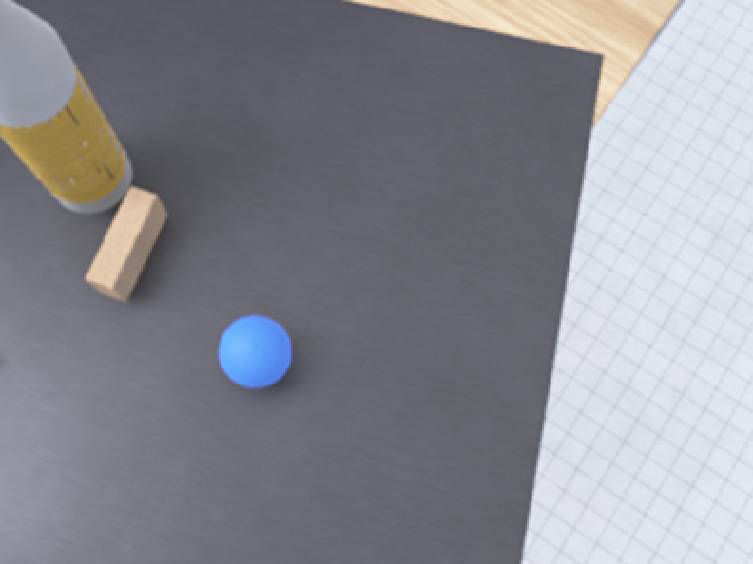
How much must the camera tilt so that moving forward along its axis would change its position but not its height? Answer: Roughly 71°
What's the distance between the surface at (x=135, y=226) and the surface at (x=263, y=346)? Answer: Roughly 4.5 inches
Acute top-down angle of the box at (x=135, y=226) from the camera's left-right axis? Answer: Roughly 71°
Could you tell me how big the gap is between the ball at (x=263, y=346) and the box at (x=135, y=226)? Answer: Roughly 2.9 inches
